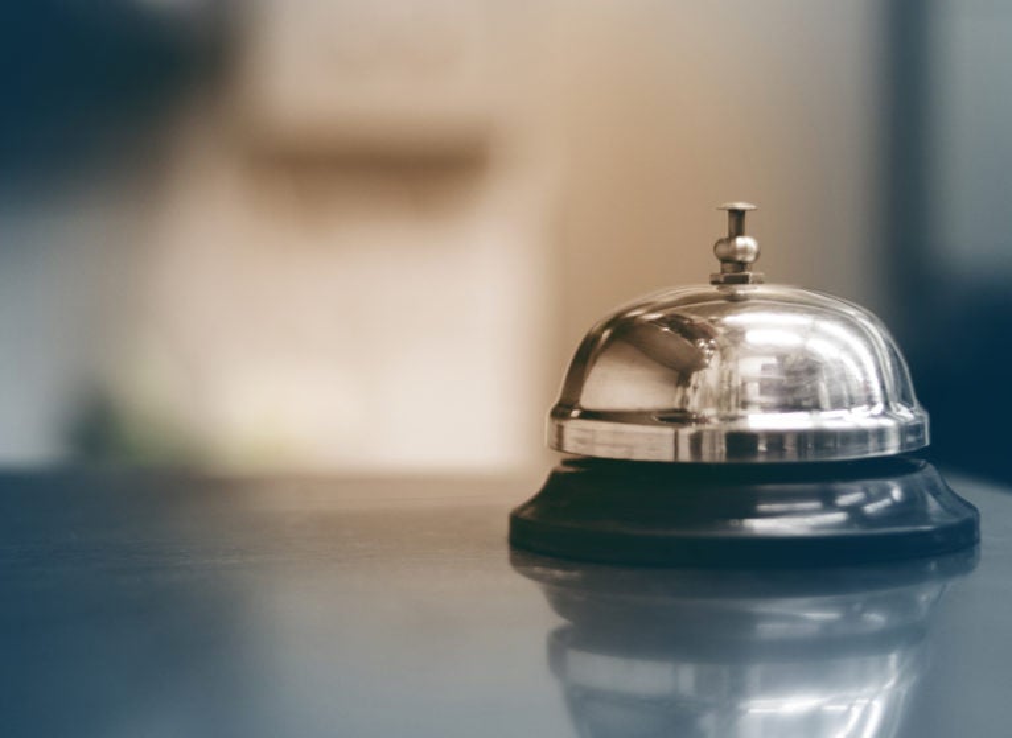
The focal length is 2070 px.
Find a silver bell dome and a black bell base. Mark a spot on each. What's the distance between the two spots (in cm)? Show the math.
Silver bell dome: at (739, 375), depth ~ 37.2 cm
Black bell base: at (744, 512), depth ~ 36.7 cm
Offset in the image plane ~ 2.4 cm
Depth offset = 37.2 - 36.7 = 0.5 cm
Total distance = sqrt(offset in the image plane**2 + depth offset**2) = sqrt(2.4**2 + 0.5**2) = 2.5 cm
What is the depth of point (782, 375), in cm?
37.4
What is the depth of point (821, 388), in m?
0.375
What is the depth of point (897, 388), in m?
0.392
